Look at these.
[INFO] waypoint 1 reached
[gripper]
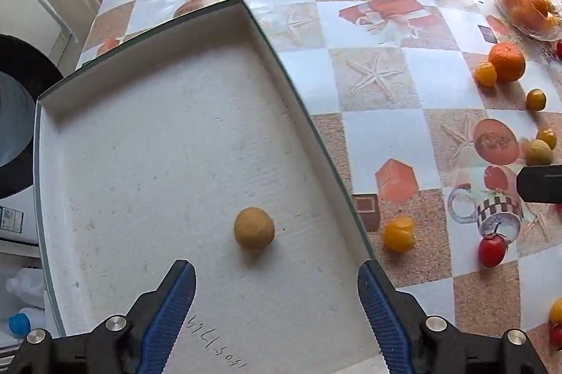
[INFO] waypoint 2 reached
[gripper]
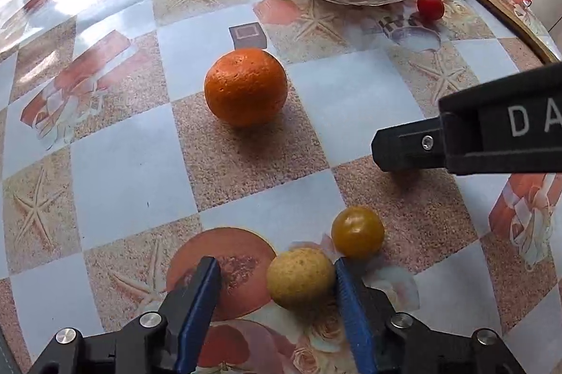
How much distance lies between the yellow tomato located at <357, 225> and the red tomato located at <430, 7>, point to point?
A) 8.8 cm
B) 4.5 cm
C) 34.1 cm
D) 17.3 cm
D)
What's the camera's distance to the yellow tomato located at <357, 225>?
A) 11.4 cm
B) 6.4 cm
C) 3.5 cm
A)
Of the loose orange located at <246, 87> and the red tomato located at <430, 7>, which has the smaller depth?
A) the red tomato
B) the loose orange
B)
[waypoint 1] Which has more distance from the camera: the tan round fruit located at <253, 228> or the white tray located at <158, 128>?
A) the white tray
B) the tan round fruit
A)
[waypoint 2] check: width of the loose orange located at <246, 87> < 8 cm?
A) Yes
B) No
A)
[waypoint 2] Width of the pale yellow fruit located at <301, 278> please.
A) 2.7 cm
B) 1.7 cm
A)
